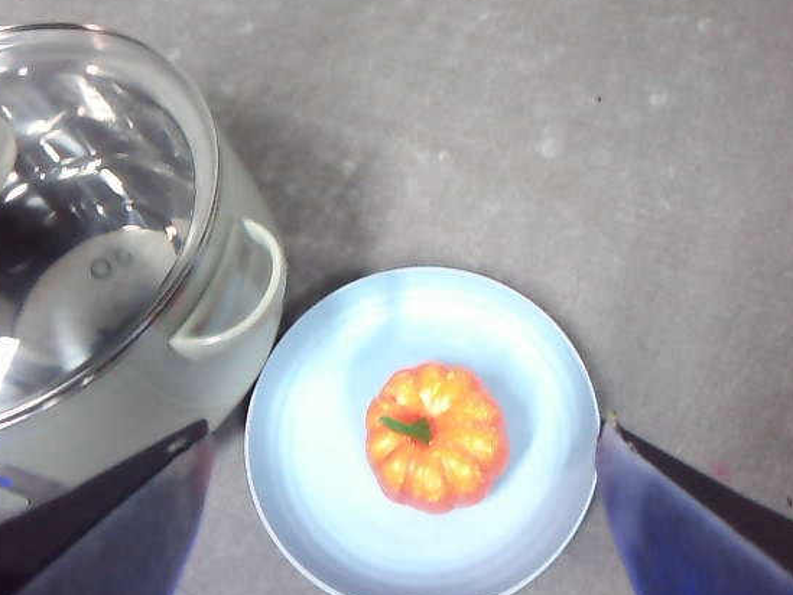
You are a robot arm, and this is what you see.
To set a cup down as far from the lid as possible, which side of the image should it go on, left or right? right
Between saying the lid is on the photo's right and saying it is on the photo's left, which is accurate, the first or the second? the second
